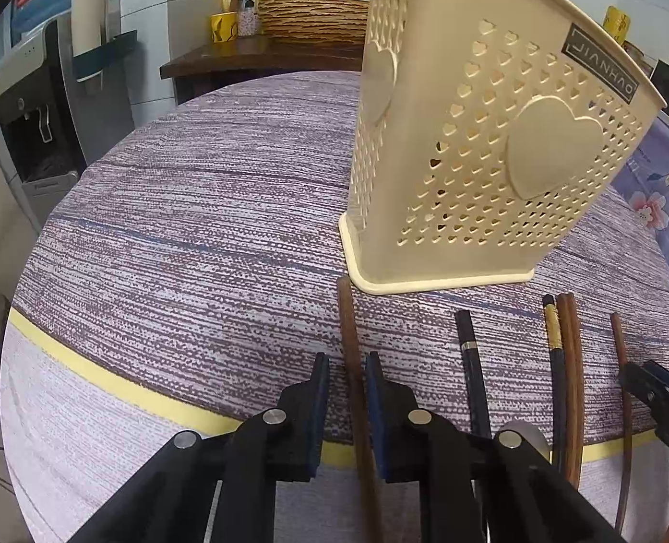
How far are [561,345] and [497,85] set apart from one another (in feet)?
0.51

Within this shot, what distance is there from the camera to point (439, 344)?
13.9cm

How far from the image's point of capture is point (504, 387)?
0.413 ft

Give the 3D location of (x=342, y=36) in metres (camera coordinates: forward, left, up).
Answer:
(0.510, -0.010, 0.536)

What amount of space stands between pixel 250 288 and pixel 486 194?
0.12 m

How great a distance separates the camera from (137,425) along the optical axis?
0.10m

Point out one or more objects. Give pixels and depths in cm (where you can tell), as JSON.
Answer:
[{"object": "cream perforated utensil holder", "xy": [486, 166], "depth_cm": 9.2}, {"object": "round table", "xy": [194, 233], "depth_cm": 16.8}, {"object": "wicker basket", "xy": [314, 17]}, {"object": "black chopstick", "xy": [470, 363], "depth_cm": 12.8}]

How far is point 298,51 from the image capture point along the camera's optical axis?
526 millimetres

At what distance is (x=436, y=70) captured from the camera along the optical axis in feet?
0.21

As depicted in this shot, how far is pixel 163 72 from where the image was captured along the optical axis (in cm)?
50.8

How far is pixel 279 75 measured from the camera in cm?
37.0

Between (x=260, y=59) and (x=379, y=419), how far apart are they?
0.70 metres

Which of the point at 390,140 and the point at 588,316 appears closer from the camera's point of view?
the point at 390,140

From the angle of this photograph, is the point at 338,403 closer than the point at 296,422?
No

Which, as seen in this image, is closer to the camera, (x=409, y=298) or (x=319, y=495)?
(x=319, y=495)

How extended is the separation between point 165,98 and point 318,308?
0.84 meters

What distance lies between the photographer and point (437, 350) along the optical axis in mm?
137

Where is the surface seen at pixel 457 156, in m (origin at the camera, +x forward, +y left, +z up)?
(0.088, -0.041, 0.040)
